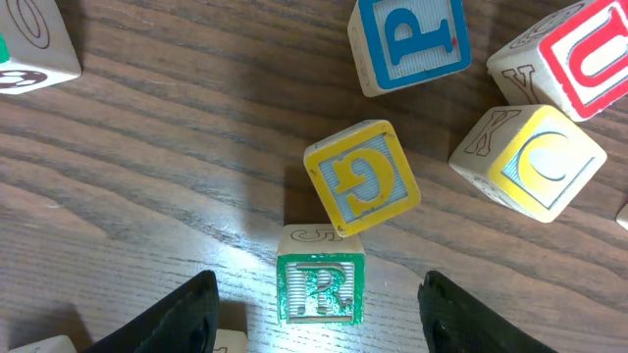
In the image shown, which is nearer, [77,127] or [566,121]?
[566,121]

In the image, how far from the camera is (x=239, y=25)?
0.400 ft

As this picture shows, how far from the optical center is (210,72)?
4.91 inches

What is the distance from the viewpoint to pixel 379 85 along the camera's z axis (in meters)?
0.098

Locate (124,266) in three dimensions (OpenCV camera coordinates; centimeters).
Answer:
(-8.4, 3.9, 13.8)

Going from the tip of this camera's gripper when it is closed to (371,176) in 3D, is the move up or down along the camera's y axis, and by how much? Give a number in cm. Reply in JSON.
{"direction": "up", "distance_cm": 3.4}

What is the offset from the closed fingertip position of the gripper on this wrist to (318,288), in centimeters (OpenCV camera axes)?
(0.2, 0.4, 1.3)

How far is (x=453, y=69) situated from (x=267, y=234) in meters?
0.094

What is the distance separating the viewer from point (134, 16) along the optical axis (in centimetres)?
12.1

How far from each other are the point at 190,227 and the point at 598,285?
18.3 cm

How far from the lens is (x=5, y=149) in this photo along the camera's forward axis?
129 mm

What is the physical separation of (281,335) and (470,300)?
98 millimetres

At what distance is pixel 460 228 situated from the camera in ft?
0.451

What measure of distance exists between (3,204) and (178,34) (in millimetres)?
103

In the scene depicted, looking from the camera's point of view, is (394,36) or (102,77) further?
(102,77)

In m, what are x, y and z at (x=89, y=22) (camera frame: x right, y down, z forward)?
(-0.087, -0.059, 0.121)

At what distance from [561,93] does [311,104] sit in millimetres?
84

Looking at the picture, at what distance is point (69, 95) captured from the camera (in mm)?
125

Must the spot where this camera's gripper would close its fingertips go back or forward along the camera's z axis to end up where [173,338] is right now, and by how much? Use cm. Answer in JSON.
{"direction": "back", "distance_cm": 2.4}

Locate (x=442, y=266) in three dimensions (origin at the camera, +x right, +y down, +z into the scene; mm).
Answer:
(56, 40, 140)

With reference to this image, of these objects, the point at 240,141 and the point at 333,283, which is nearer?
the point at 333,283

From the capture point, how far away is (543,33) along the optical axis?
10.0 centimetres

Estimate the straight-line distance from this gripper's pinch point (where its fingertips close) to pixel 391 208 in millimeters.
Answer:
35

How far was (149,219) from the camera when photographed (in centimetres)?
13.5

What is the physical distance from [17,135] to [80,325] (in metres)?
0.086
